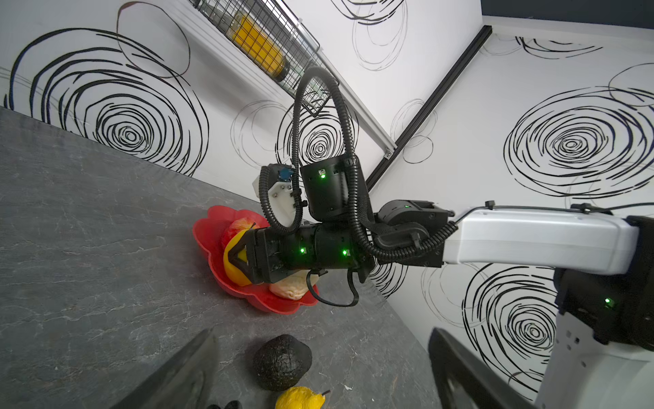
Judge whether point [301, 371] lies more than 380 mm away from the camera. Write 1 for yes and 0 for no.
0
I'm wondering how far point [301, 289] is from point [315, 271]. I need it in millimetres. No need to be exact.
111 mm.
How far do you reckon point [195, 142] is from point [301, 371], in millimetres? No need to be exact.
550 mm.
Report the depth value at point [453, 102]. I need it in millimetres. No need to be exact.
881 mm.
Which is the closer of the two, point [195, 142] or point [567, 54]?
Point [195, 142].
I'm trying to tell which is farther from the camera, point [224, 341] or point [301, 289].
Point [301, 289].
